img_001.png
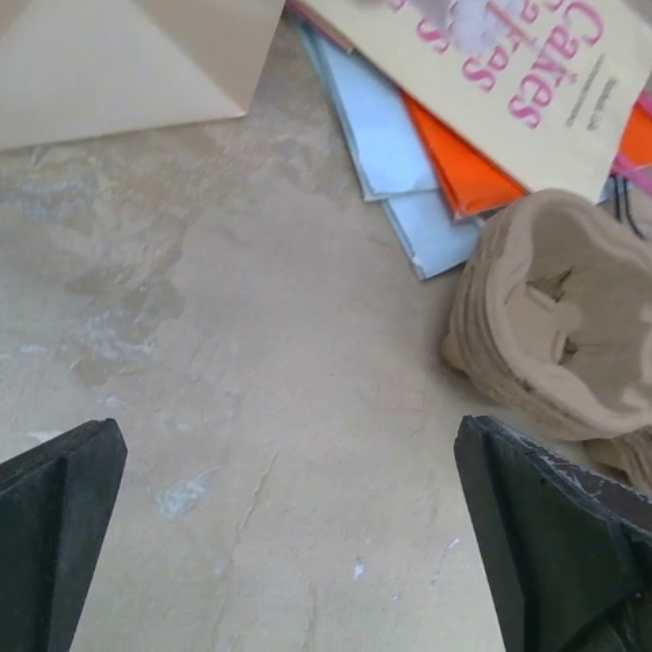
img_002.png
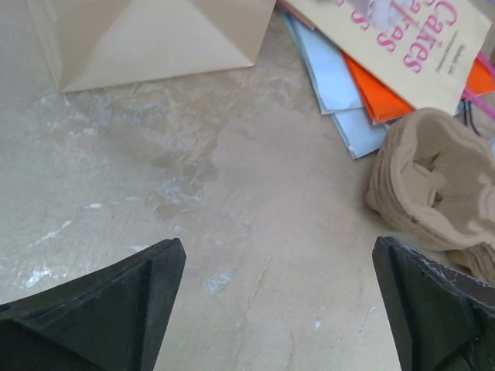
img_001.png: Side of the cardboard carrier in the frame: right.
